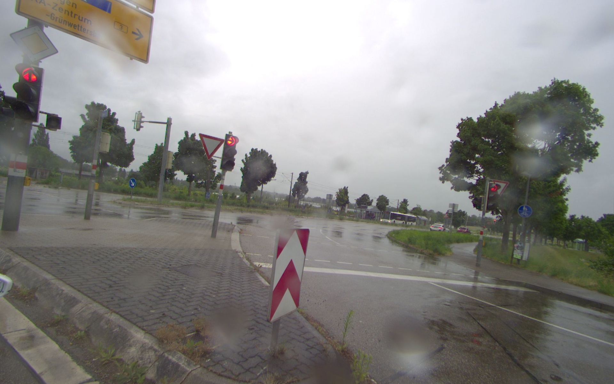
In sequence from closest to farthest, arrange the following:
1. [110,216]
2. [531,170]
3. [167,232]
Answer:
[167,232]
[110,216]
[531,170]

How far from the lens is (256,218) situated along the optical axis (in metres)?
22.8

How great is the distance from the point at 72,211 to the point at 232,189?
689 cm

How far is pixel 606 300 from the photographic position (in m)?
8.73

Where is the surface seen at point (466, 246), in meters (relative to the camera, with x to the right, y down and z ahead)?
(12.43, 3.49, 24.81)

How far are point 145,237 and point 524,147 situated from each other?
16.9m

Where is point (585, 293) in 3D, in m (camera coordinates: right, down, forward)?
(8.39, 2.70, 9.56)

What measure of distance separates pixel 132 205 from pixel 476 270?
1837cm

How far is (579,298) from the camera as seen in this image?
351 inches

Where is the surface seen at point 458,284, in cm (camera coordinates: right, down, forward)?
(421, 227, 885)

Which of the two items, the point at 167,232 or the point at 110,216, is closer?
the point at 167,232

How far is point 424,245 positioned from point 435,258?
4.31ft

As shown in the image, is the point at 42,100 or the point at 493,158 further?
the point at 493,158

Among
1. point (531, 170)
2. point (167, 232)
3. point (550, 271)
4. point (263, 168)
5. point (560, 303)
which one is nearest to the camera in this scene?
point (560, 303)

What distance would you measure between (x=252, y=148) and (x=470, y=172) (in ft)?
121

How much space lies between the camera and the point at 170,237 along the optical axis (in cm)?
920

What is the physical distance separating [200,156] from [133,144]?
8255 mm

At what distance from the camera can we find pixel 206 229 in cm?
1201

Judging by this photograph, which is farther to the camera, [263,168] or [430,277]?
[263,168]

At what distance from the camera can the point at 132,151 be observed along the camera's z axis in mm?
38762

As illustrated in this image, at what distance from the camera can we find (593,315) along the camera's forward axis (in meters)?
7.29

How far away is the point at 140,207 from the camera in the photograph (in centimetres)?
1909

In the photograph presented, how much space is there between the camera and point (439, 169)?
21097mm
